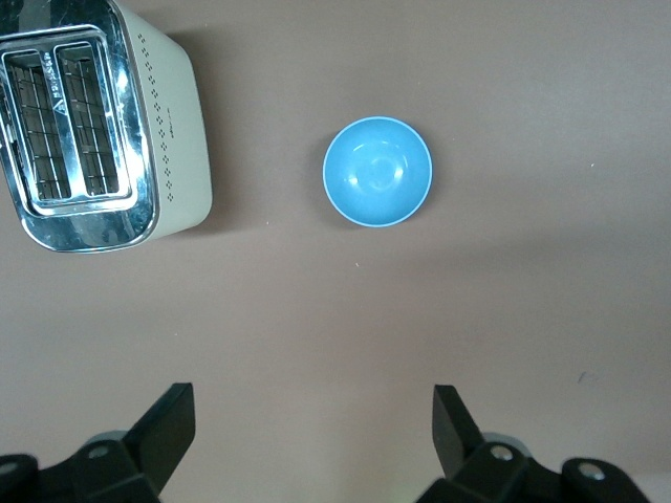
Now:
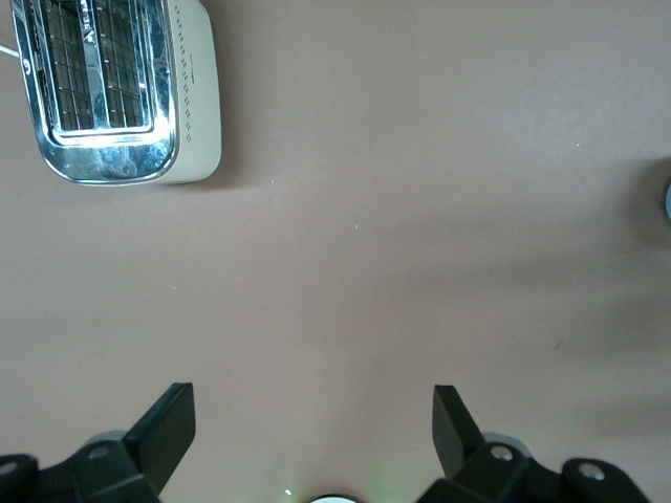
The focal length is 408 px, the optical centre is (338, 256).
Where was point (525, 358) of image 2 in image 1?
[546, 392]
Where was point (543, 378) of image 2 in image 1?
[567, 412]
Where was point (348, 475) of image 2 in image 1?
out of view
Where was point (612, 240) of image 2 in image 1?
[636, 264]
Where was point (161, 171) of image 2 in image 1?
[145, 233]
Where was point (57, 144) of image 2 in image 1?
[36, 214]
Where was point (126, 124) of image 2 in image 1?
[106, 187]
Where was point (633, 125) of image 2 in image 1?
[654, 139]
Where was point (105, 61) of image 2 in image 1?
[79, 126]
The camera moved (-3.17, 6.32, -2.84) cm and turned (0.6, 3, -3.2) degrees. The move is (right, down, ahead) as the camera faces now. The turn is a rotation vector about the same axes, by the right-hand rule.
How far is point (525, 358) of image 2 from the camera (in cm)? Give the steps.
Match in image 1: (546, 392)
Lens distortion: small
Corrected for the turn = (546, 392) rotated by (-0.6, -3, 3.2) degrees = (513, 404)
Disparity in y = 404 - 358 = 46 px
Pixels from centre = 404 - 256 = 148 px
Depth = (focal length * move down - pixels from centre * move ahead) / disparity = (408 * 6.32 - 148 * (-2.84)) / 46 = (2578.56 - (-420.32)) / 46 = 2998.88 / 46 = 65.2 cm
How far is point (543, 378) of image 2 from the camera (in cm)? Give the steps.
Match in image 1: (567, 412)
Lens distortion: small
Corrected for the turn = (567, 412) rotated by (-0.6, -3, 3.2) degrees = (532, 424)
Disparity in y = 424 - 378 = 46 px
Pixels from centre = 424 - 256 = 168 px
Depth = (focal length * move down - pixels from centre * move ahead) / disparity = (408 * 6.32 - 168 * (-2.84)) / 46 = (2578.56 - (-477.12)) / 46 = 3055.68 / 46 = 66.4 cm
